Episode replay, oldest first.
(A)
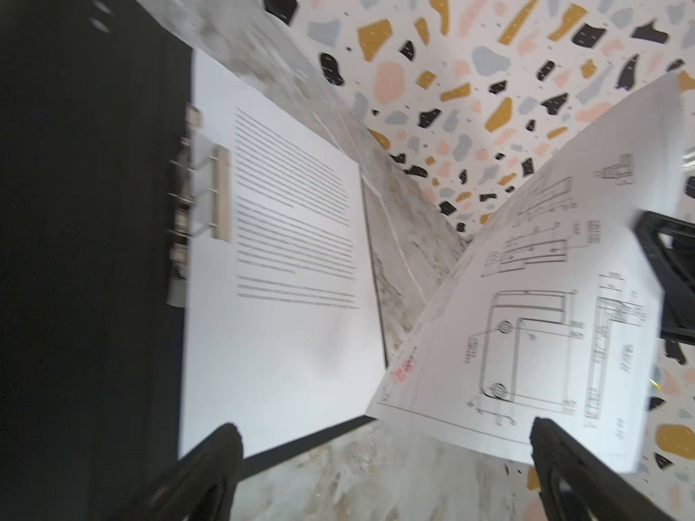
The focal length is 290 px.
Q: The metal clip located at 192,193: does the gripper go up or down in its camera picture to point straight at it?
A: up
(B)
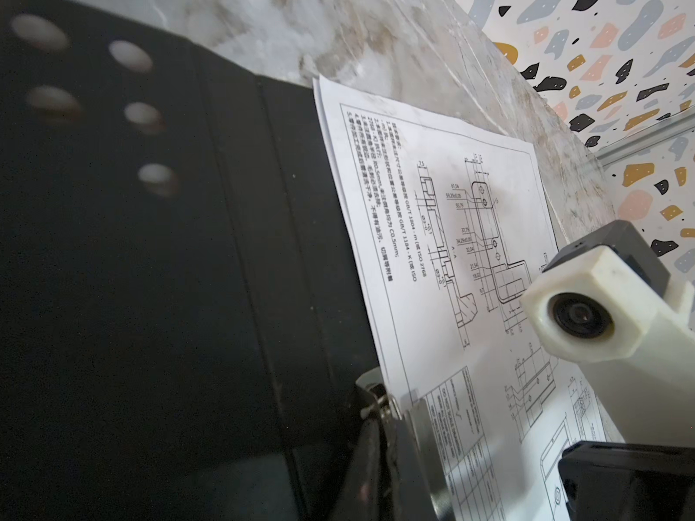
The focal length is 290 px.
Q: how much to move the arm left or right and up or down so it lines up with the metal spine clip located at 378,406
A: 2 mm to the left, 9 mm up
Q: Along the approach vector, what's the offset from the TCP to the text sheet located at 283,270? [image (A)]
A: 165 mm
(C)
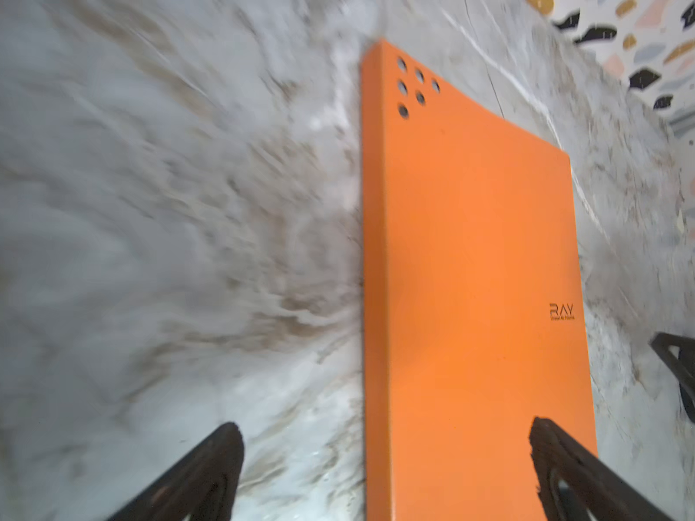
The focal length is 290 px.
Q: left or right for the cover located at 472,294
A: right
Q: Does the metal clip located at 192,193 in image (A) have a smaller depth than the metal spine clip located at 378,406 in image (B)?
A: nope
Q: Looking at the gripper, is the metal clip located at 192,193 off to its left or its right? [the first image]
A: left
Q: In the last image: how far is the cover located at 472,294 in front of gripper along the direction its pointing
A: 98 mm
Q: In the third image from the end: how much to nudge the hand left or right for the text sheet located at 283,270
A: 86 mm to the left
